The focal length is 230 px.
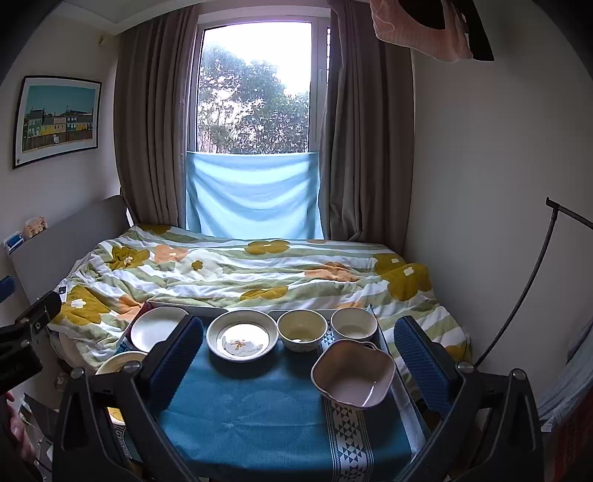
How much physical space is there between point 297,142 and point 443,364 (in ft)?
5.666

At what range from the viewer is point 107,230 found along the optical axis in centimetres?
117.4

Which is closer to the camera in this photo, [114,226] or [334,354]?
[334,354]

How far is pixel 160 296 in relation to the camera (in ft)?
3.089

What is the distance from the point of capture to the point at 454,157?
949 millimetres

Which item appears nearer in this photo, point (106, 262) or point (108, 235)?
point (106, 262)

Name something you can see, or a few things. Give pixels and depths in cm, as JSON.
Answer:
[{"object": "counter", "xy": [241, 408], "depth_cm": 35.2}]

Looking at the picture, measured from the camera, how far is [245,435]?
0.298 metres

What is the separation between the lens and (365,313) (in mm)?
548

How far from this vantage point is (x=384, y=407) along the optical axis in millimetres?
349

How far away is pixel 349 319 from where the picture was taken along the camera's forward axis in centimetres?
55.3

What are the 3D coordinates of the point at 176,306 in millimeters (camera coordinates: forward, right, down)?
(574, -343, 152)

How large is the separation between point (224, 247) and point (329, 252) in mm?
641

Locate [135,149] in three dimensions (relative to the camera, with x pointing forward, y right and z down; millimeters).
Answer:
(1247, -1201, -767)

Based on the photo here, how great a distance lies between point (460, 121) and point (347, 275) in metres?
1.063

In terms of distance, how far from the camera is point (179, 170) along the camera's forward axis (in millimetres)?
1429

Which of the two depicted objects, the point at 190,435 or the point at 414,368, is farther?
the point at 190,435

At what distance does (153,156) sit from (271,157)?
34.66 inches
